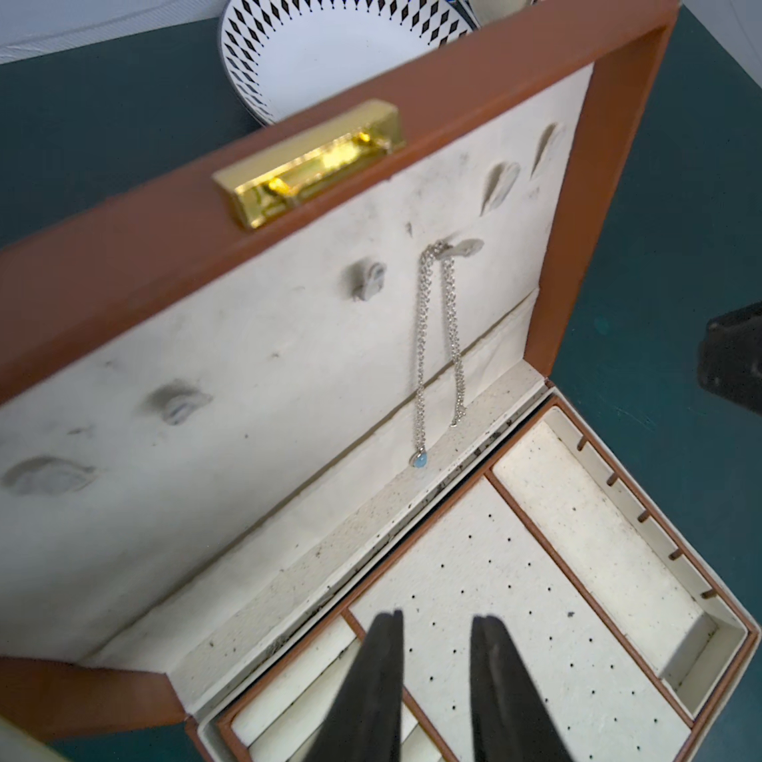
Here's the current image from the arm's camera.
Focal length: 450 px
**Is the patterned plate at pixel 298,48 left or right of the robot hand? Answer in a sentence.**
With respect to the fingers, the patterned plate at pixel 298,48 is located on the left.

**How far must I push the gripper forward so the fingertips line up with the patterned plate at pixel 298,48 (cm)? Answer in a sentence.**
The axial distance from the jaws to the patterned plate at pixel 298,48 is 38.7 centimetres.

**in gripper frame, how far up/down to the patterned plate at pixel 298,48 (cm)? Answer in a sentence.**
For the arm to point straight at the patterned plate at pixel 298,48, its up/down shift in the gripper's frame is 15.5 centimetres up.

